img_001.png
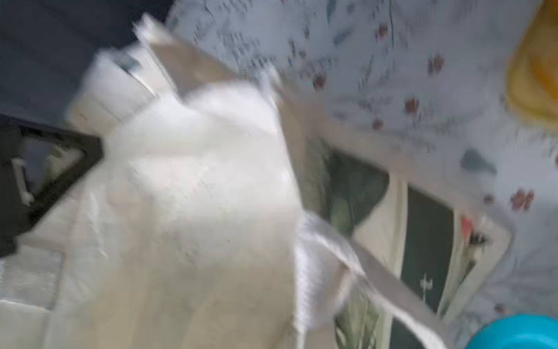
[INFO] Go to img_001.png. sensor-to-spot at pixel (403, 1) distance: 48 cm
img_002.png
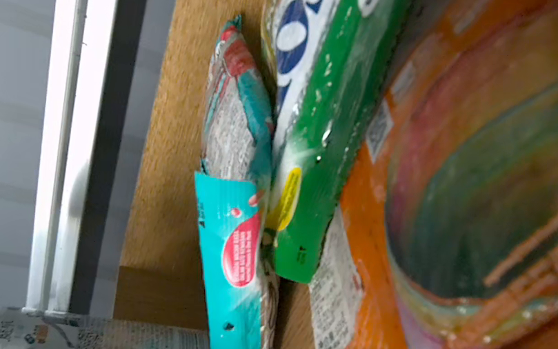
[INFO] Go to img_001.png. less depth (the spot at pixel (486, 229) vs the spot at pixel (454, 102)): The spot at pixel (486, 229)
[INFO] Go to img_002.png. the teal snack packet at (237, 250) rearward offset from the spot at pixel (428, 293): 7 cm
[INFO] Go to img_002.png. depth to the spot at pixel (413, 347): 10 cm
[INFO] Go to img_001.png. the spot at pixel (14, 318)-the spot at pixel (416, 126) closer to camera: The spot at pixel (14, 318)
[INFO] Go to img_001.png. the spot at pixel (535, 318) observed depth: 23 cm
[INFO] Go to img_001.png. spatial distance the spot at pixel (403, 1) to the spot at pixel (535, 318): 33 cm
